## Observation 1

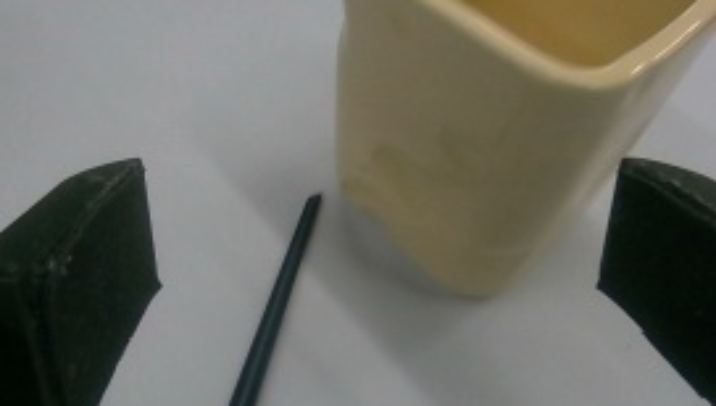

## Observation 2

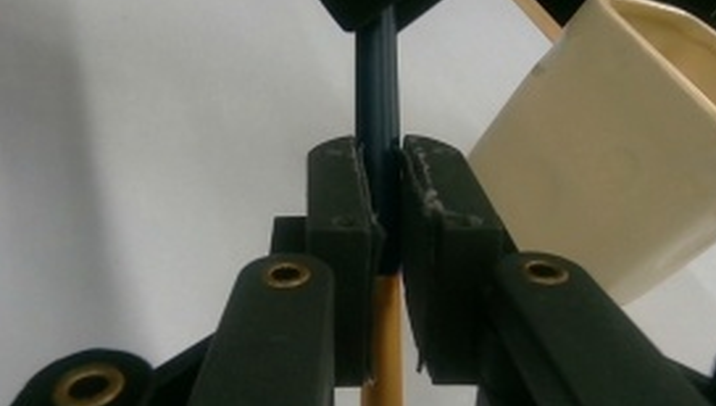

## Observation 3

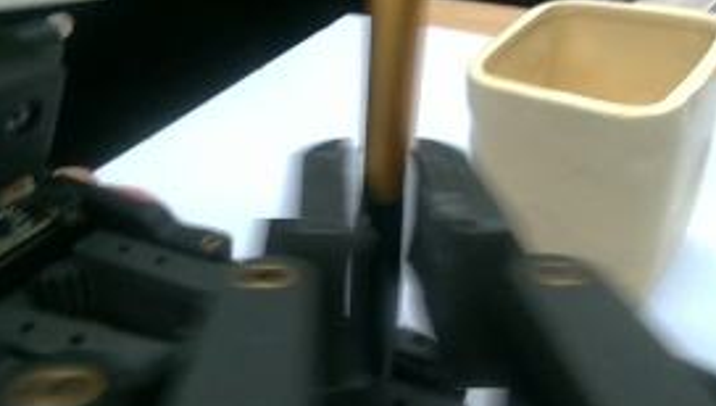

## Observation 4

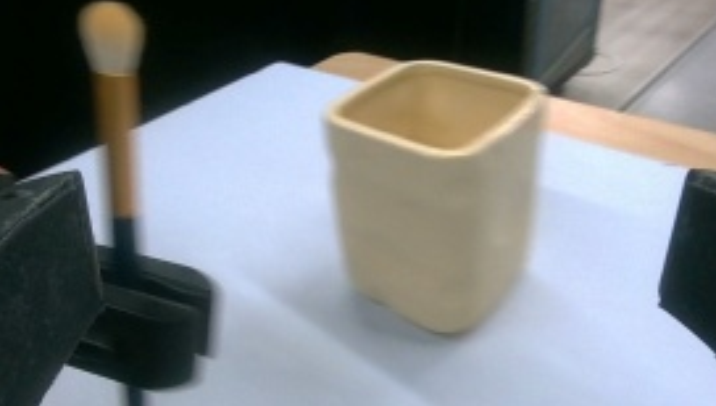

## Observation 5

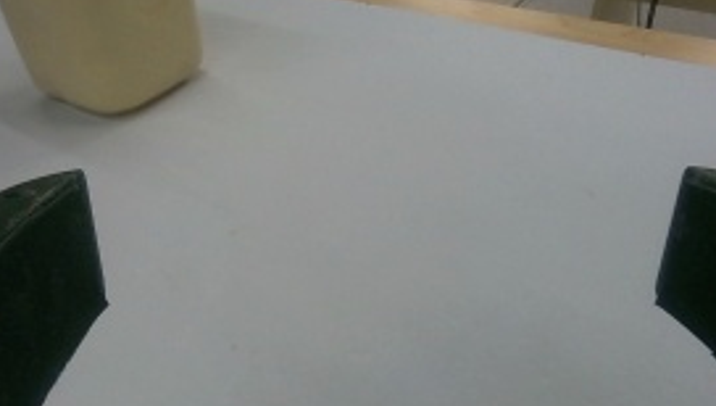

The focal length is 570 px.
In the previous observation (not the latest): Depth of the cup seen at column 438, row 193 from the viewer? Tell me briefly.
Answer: Its depth is about 23.7 cm.
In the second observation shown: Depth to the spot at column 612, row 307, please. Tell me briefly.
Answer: I'd say 6.9 cm.
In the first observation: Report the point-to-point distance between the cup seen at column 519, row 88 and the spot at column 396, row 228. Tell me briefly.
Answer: roughly 9.0 cm
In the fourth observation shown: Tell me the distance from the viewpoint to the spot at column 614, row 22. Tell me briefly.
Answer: I'd estimate 262.6 cm.
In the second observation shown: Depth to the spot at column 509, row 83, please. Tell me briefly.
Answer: 39.5 cm.
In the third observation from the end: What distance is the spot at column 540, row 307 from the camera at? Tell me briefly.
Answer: Around 6.9 cm.
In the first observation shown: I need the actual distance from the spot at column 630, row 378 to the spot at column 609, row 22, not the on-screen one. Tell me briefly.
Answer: I get 12.0 cm.
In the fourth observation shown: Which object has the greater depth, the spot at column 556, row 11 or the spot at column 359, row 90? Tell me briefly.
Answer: The spot at column 556, row 11, it's more distant.
